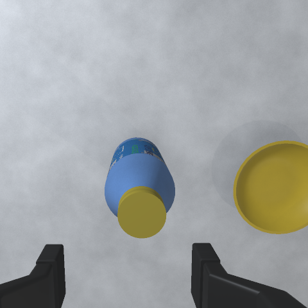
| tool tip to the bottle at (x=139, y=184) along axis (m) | 0.06 |
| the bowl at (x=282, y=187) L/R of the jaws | right |
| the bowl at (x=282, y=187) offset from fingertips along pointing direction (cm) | 20 |
